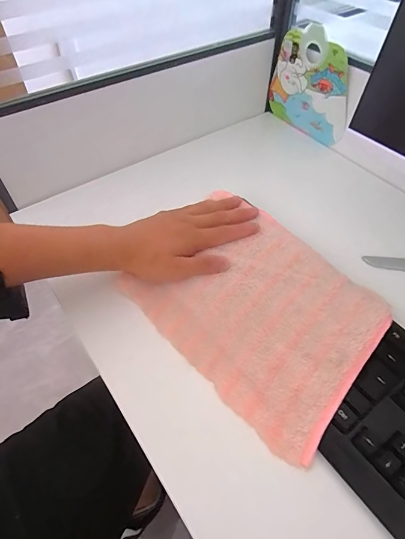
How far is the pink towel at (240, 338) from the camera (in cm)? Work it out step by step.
Edges: (122, 274), (308, 467)
Actual size: about 29.0 cm
Size in the image = sqrt((308 - 122)^2 + (467 - 274)^2) = 268 px
Focal length: about 340 px
Depth = focal length * actual size / size in the image = 340 * 29.0 / 268 = 36.8 cm
